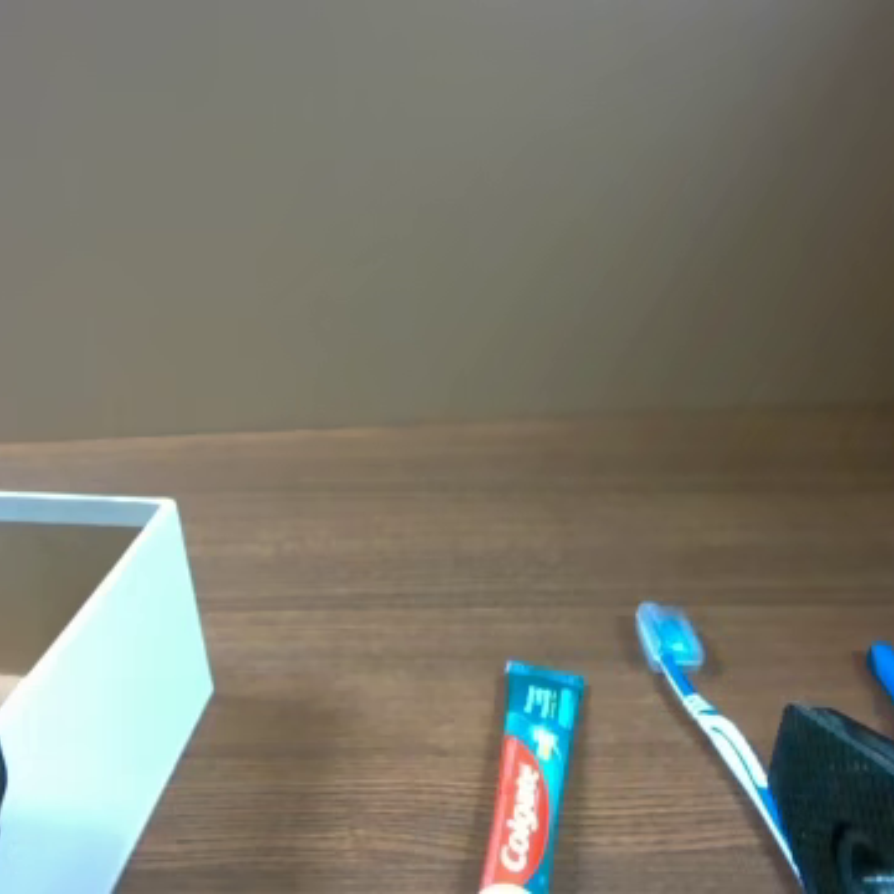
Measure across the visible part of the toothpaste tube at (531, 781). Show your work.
Physical span: about 2.4 cm
Edge pixels: (499, 777), (563, 785)
Span in the image = sqrt((563 - 499)^2 + (785 - 777)^2) = 64 px
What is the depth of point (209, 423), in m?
0.63
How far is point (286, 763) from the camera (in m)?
0.33
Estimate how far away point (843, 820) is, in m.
0.08
